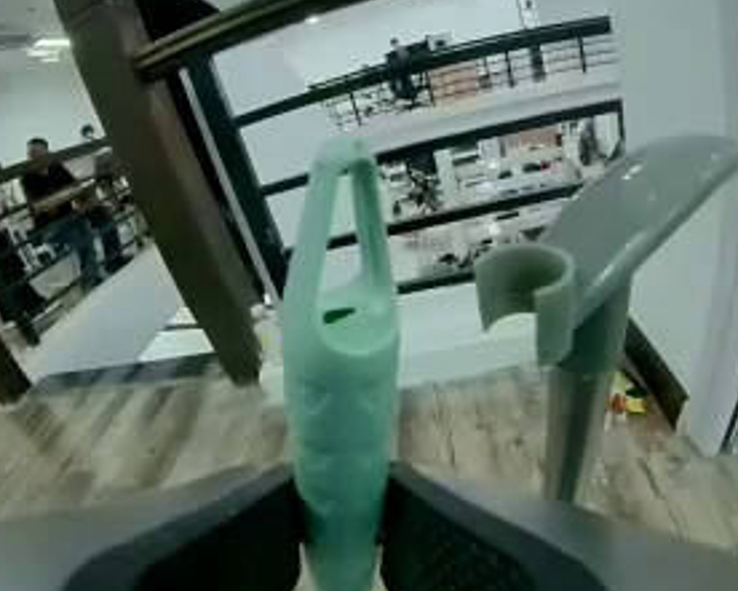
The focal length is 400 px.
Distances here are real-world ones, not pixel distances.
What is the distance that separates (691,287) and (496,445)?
498mm

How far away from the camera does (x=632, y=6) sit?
528 mm

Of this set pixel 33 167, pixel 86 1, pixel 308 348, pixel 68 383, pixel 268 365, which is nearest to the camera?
pixel 308 348

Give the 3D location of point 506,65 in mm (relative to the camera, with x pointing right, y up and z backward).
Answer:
(2034, 3315, -5221)

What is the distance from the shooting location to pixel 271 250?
104.0cm

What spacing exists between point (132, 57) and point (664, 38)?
1.077 meters

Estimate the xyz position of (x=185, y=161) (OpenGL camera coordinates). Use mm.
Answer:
(-477, 347, -960)

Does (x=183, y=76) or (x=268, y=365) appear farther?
(x=268, y=365)

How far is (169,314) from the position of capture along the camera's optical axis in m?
2.790

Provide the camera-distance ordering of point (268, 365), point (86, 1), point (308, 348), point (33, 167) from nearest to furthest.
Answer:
point (308, 348)
point (86, 1)
point (268, 365)
point (33, 167)

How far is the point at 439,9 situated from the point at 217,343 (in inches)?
223.78

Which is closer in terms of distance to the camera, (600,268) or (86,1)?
(600,268)

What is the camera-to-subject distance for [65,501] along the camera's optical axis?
0.945m

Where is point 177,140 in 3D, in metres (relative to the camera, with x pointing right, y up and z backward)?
(-0.495, 0.400, -0.938)

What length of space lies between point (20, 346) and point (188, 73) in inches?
76.89

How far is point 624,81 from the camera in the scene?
64.8cm

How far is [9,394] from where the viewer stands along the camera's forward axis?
149.1 cm

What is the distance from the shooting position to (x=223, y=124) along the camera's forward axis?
2.887ft

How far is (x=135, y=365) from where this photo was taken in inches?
61.40

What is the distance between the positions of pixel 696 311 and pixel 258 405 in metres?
1.096

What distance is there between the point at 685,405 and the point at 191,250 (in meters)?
1.182

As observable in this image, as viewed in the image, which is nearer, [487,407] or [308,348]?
[308,348]

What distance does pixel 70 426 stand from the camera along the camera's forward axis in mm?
1269
